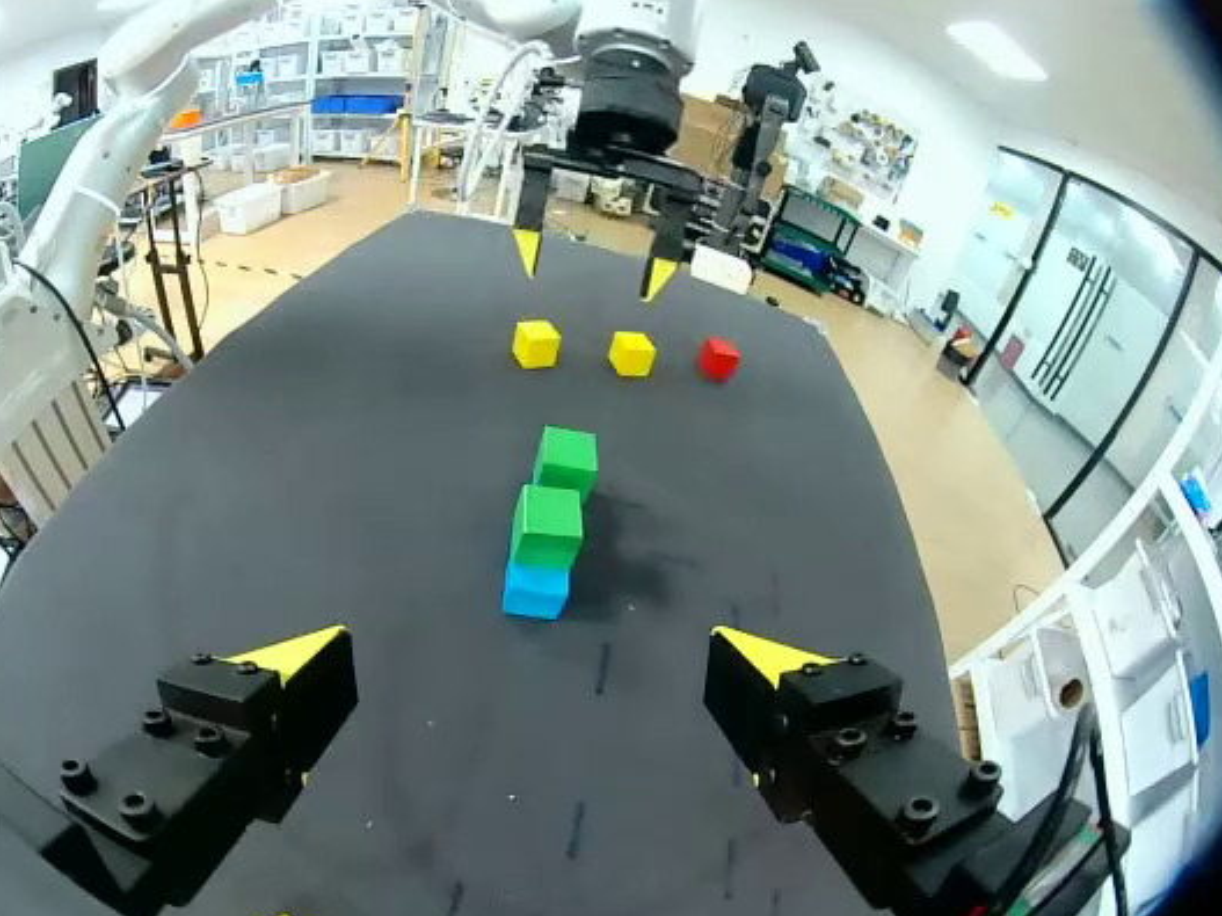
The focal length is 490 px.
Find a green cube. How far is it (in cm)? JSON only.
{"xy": [546, 520], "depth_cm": 23.5}
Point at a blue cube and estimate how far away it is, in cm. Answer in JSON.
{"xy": [536, 594], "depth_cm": 24.4}
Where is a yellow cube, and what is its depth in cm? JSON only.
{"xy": [634, 353], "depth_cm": 43.3}
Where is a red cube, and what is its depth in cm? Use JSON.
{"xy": [715, 358], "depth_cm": 46.8}
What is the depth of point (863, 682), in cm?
6.4
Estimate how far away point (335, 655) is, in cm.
9.6
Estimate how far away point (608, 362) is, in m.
0.46
